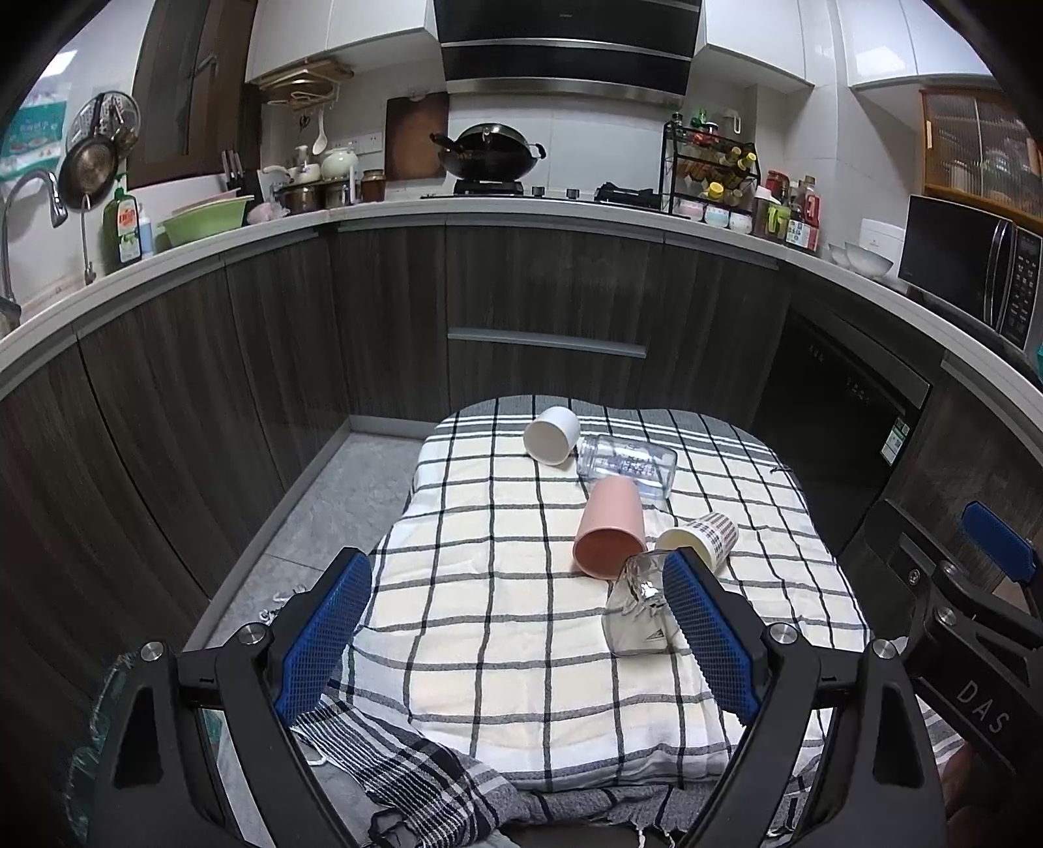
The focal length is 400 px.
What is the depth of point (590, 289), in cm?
104.3
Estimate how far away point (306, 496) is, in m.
1.17
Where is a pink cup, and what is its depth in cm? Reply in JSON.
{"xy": [610, 534], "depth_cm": 38.1}
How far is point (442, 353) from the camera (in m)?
1.21
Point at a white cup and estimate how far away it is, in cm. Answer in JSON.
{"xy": [552, 437], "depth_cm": 53.9}
